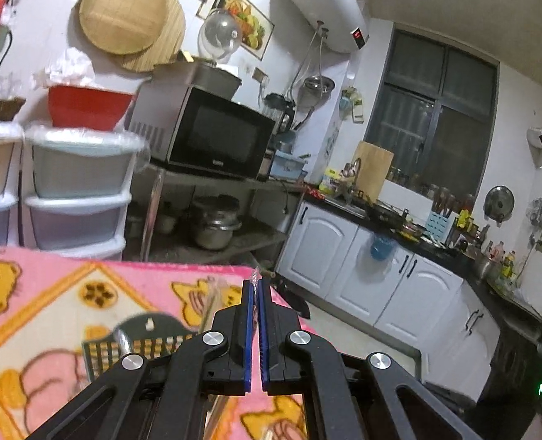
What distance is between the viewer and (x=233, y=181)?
39.71 inches

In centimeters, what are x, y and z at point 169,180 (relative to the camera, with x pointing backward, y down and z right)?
(-73.5, -12.3, -30.9)

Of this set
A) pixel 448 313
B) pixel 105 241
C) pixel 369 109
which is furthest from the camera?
pixel 369 109

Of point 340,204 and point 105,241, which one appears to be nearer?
point 105,241

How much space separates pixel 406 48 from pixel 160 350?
2.939 meters

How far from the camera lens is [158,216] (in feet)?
3.462

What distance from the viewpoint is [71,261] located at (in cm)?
47.4

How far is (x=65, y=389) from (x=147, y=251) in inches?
22.84

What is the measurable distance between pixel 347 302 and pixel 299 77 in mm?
1696

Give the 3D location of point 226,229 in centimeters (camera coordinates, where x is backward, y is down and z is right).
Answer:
(-111.9, 4.2, -19.6)

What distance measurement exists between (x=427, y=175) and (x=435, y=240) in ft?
1.942

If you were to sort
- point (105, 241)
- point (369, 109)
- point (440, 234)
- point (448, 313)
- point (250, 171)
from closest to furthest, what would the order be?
point (105, 241) → point (250, 171) → point (448, 313) → point (440, 234) → point (369, 109)

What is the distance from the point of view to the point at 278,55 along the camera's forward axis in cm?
147.4

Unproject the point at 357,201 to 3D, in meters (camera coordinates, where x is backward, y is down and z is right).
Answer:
(-2.024, -0.156, 0.710)

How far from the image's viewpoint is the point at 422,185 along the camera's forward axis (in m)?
1.886

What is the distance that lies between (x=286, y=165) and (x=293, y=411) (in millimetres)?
1320

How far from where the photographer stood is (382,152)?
196.9 centimetres

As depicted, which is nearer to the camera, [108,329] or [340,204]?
[108,329]

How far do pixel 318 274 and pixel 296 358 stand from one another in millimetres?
1749

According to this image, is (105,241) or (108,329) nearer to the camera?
(108,329)

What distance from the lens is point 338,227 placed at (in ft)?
5.440

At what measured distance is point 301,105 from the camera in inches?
73.42

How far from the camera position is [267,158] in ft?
3.943
